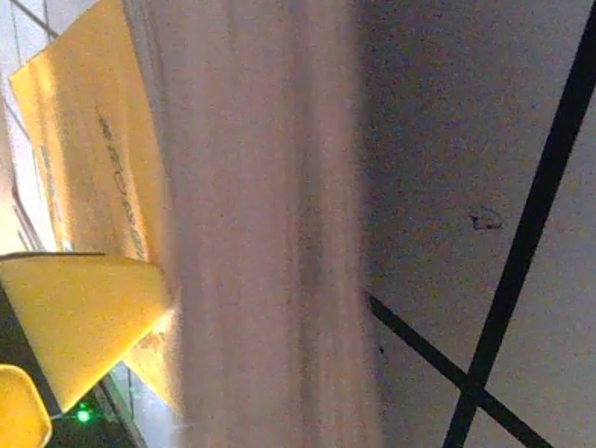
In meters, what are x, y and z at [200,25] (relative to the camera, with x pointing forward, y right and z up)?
(0.104, -0.017, 0.034)

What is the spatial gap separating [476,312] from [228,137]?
51 millimetres

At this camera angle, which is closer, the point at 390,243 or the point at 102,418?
the point at 390,243

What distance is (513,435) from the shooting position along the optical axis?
0.10m

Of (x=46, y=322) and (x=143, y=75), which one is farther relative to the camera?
(x=46, y=322)

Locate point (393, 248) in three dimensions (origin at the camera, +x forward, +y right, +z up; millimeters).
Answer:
(117, 18, -5)

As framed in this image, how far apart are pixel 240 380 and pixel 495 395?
0.04 m

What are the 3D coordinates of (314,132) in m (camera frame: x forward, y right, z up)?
(0.108, 0.003, 0.016)

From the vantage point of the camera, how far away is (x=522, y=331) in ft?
0.31

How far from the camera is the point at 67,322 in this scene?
19.5 cm

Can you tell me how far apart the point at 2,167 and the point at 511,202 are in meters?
0.59

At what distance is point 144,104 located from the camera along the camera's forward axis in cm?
17.0

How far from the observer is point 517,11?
86mm

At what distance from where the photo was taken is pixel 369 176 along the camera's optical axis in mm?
119

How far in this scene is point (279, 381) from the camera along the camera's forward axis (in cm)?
9.1

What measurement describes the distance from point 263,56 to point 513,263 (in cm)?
5.3

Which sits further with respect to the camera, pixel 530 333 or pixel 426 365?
pixel 426 365

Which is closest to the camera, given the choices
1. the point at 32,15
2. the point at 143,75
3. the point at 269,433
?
the point at 269,433

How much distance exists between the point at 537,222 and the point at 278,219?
1.53 inches

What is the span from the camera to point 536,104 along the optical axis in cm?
8.6

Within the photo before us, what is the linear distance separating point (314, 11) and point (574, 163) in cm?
5.2

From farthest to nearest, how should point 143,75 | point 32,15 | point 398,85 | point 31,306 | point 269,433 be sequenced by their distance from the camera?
point 32,15
point 31,306
point 143,75
point 398,85
point 269,433

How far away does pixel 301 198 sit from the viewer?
10.3 cm
